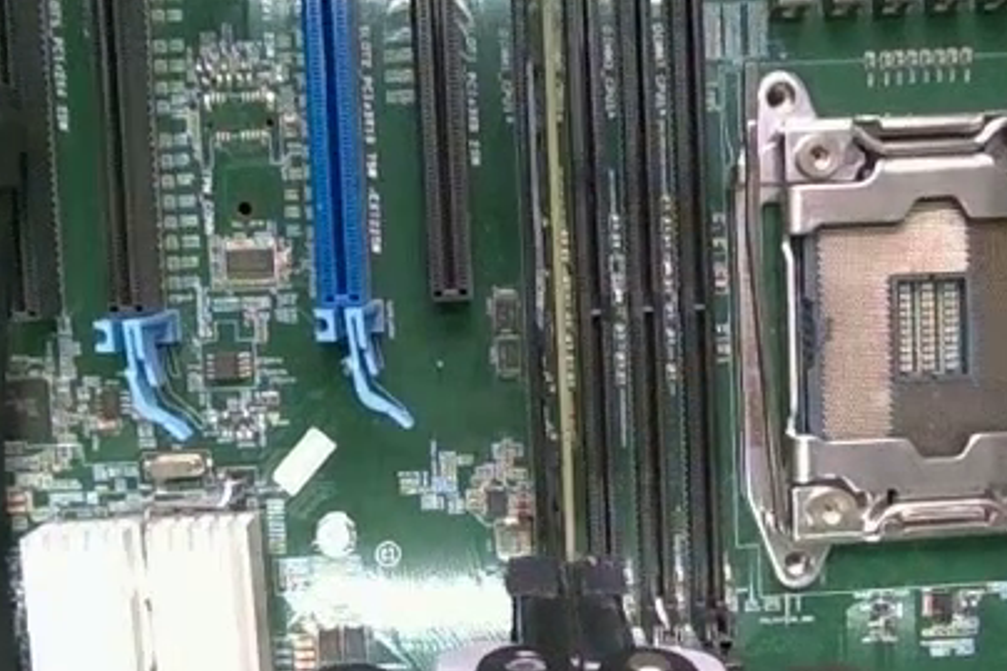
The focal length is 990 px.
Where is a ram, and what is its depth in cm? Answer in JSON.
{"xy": [554, 248], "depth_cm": 19.5}
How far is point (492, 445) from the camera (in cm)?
19.7
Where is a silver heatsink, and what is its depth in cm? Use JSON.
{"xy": [145, 622], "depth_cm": 18.7}
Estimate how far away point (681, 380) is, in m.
0.196
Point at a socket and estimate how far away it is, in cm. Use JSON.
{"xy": [930, 323], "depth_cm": 19.6}
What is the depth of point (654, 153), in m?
0.194
